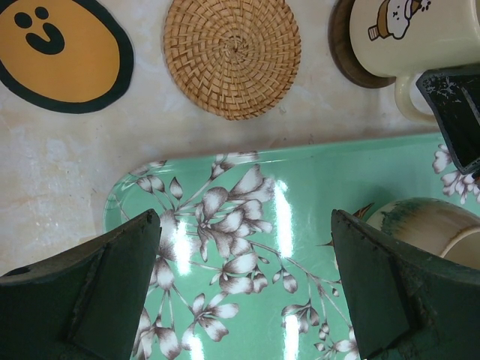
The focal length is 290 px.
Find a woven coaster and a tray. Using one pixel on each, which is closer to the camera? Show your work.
Woven coaster: pixel (232, 50), depth ≈ 22.2 cm
Tray: pixel (245, 283), depth ≈ 26.2 cm
Comparison: 22.2 < 26.2
Closer: woven coaster
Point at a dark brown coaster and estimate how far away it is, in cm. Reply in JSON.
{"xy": [343, 56], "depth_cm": 24.6}
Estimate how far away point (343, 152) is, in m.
0.265
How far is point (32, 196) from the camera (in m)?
0.208
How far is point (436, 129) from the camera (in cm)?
29.3
